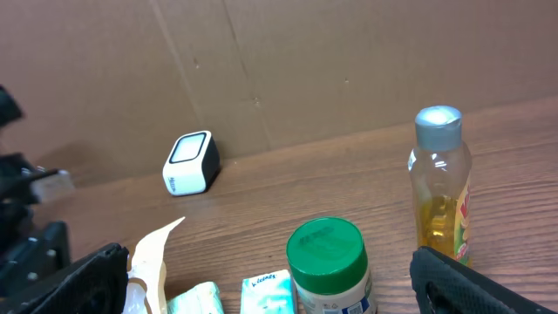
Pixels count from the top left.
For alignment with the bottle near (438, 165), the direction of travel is right.
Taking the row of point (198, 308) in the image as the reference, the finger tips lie above it.
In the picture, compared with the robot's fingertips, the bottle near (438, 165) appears higher.
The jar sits 6 inches from the gripper's fingertips.
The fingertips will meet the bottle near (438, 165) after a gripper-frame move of 5 inches to the right, 1 inch down and 5 inches forward.
